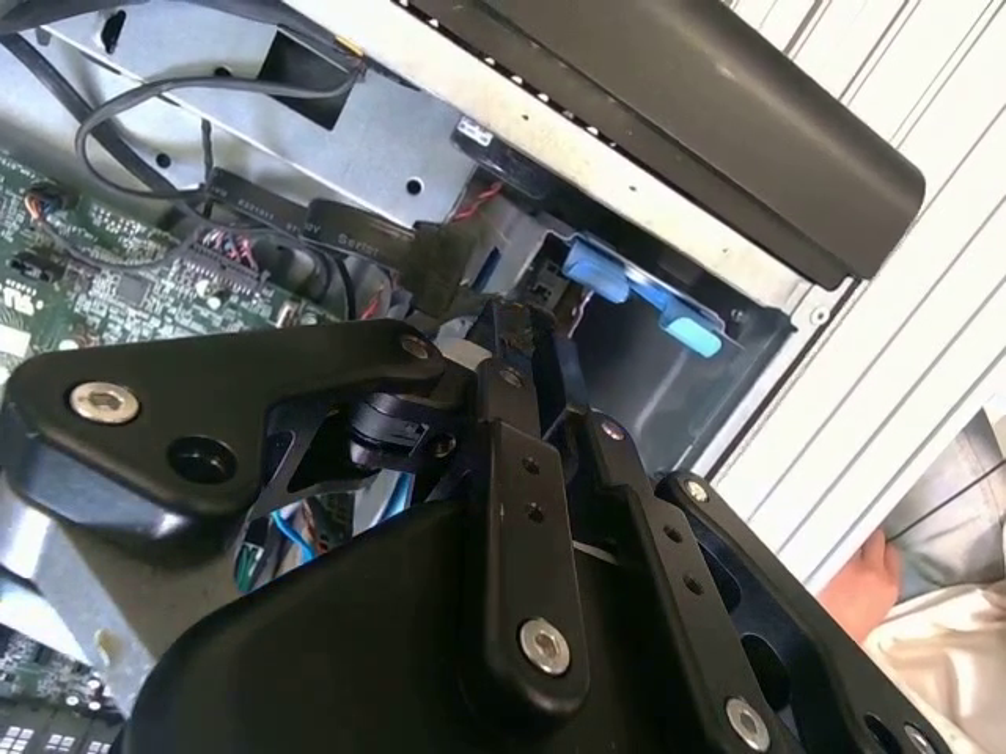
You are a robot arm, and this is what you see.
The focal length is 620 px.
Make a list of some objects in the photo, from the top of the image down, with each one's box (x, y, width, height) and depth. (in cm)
green circuit board: [0, 152, 335, 238], 26.2 cm
blue plastic latch: [563, 239, 67, 64], 14.7 cm
blue plastic latch: [660, 297, 63, 61], 15.7 cm
green circuit board: [0, 627, 116, 88], 33.1 cm

